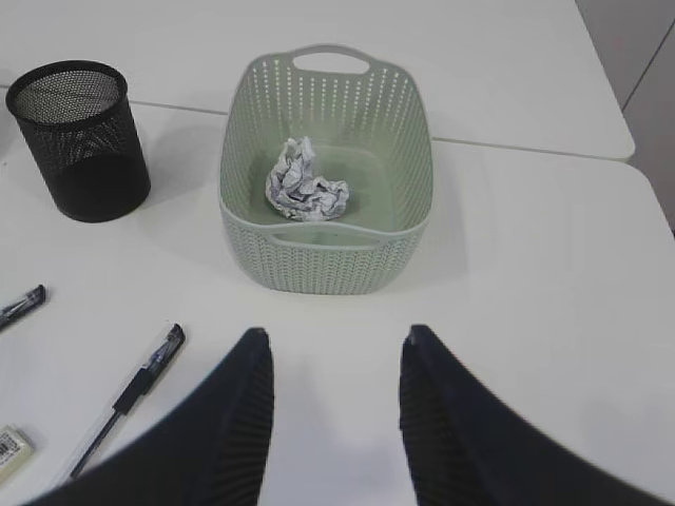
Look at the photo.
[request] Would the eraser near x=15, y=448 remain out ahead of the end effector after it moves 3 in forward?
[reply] Yes
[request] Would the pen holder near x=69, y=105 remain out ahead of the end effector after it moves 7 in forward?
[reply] Yes
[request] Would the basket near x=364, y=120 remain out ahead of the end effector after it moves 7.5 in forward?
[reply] Yes
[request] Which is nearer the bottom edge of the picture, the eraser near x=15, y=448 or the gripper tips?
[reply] The eraser near x=15, y=448 is closer to the bottom edge than the gripper tips.
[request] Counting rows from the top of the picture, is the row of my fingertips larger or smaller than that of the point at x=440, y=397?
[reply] The row number is smaller for the fingertips.
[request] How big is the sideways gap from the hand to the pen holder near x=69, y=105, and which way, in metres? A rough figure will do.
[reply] Should be 0.22 m to the left.
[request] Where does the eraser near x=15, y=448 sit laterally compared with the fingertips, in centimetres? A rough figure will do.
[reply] Probably 19 cm to the left.
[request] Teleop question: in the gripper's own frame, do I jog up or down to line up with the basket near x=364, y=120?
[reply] Go down.
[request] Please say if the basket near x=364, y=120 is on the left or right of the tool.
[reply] Right, judging by the image.
